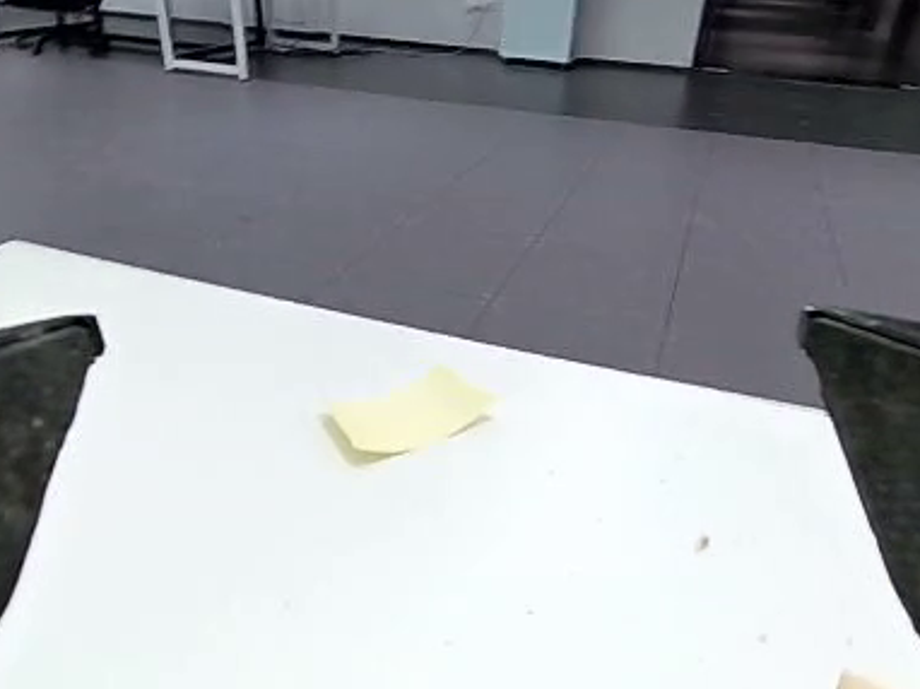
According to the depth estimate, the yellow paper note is 421 mm from the camera.
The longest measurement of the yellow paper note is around 87 mm.
